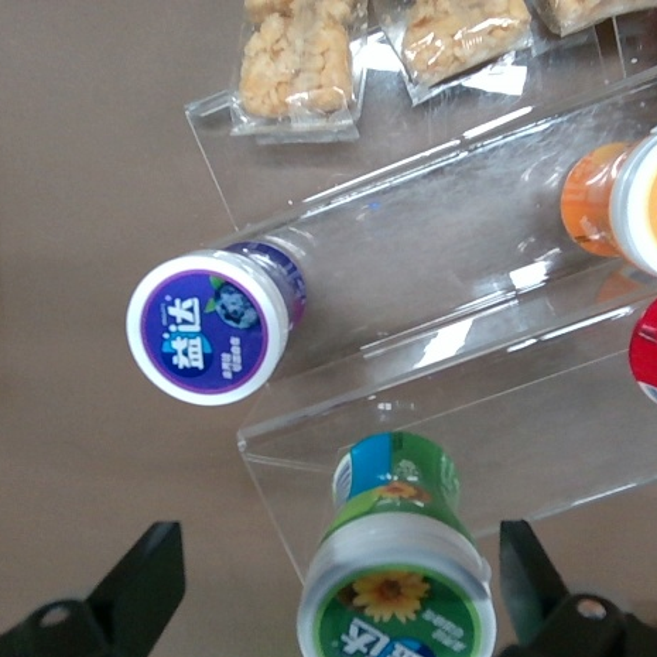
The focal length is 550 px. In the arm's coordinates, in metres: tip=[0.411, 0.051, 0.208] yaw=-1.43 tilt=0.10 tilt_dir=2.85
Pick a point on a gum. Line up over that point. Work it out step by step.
Gum: at (394, 602)
Spot straight below the gripper: (346, 526)
Gap right in the image ≈ 0.013 m
Gap up in the image ≈ -0.014 m
Image right, in the arm's axes = (cos(yaw), sin(yaw)) = (cos(-1.43), sin(-1.43)) = (0.140, -0.990)
Image up, in the arm's axes = (-sin(yaw), cos(yaw)) = (0.990, 0.140)
Move = gap right × image right + gap up × image up = 0.013 × (0.140, -0.990) + (-0.014) × (0.990, 0.140) = (-0.012, -0.015) m
Target = tip + move = (0.411, 0.051) + (-0.012, -0.015) = (0.399, 0.036) m
Distance to move = √((-0.012)² + (-0.015)²) = 0.019 m
Lined up before the move (within 0.02 m)? 0.019 < 0.02, so yes
